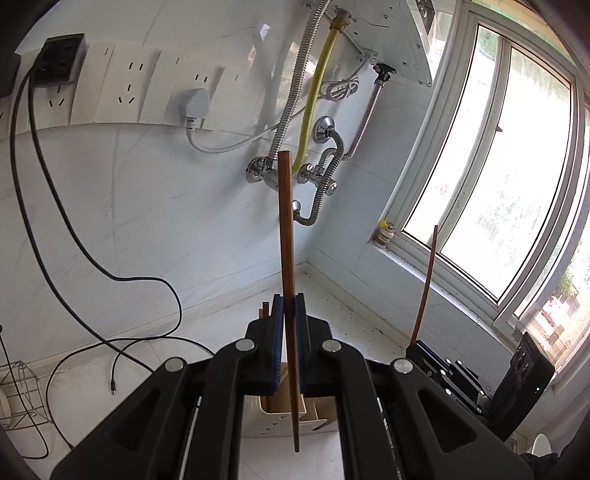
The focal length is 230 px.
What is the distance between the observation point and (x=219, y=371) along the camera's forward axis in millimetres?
64

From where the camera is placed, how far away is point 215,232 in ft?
1.283

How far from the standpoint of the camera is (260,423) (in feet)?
0.760

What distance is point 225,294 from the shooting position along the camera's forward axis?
1.726ft

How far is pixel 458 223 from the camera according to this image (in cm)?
57.5

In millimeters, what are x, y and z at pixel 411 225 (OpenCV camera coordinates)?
(383, -71, 653)

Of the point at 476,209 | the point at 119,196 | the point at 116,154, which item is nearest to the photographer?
the point at 116,154

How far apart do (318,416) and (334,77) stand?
0.618m

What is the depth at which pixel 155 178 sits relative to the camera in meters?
0.246

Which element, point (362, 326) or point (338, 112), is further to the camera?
point (362, 326)

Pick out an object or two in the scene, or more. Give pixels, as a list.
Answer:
- dark brown chopstick (287, 258)
- cream utensil holder (284, 413)

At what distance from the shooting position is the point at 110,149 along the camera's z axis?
0.176m

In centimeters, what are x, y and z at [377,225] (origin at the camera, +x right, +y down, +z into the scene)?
(25.4, -6.5, 63.6)

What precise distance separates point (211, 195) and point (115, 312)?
26.9 centimetres

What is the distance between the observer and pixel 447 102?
45.3cm

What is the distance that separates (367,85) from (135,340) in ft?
2.571

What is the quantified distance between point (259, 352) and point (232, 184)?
0.323 meters

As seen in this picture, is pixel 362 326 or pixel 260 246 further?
pixel 362 326
